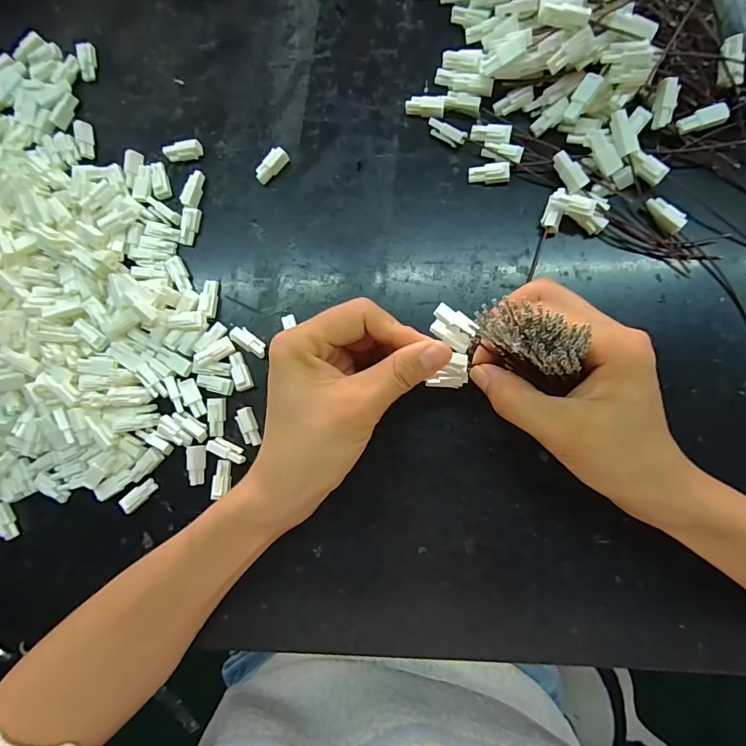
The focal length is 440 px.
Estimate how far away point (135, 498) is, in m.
0.286
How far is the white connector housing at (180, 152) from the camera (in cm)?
30.6
